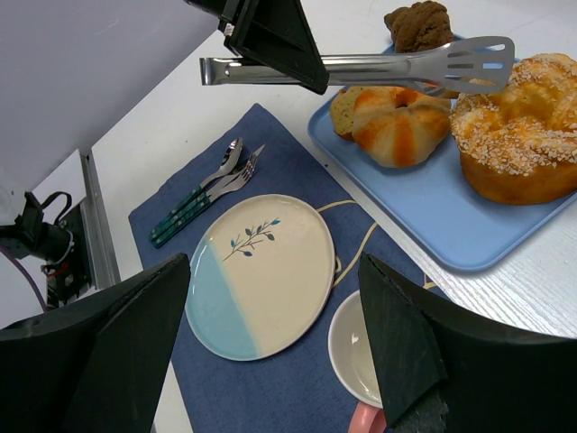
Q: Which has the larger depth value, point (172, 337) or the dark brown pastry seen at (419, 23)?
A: the dark brown pastry seen at (419, 23)
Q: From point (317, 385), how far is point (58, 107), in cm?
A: 80.3 cm
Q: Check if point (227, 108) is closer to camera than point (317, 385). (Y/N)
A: N
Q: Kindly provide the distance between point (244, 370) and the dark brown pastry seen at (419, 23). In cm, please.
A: 45.5 cm
